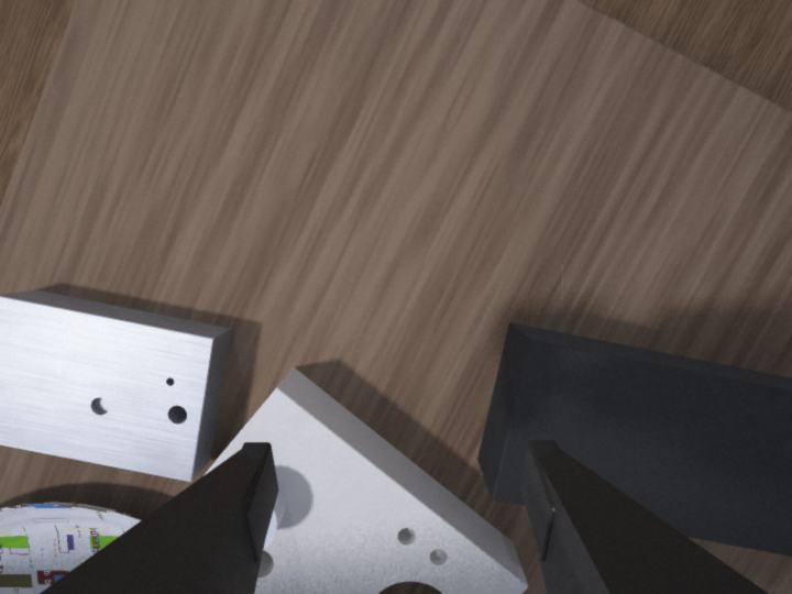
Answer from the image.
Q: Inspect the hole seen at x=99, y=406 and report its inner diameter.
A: 0.9 cm
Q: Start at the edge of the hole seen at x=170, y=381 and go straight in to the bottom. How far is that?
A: 0.6 cm
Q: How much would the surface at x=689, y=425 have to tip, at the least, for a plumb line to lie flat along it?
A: 90°
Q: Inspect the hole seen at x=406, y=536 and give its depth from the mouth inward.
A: 0.7 cm
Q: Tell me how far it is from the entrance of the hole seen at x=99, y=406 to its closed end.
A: 0.4 cm
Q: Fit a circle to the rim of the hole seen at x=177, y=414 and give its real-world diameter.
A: 1.0 cm
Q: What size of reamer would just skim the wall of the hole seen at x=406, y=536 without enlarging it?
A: 0.9 cm
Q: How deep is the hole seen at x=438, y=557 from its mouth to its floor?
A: 0.4 cm
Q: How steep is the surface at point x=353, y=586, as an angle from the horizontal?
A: 0°
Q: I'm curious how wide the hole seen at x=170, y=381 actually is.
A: 0.4 cm
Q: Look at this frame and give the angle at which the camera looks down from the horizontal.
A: 83°
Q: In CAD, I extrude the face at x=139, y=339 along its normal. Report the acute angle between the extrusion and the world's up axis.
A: 0°
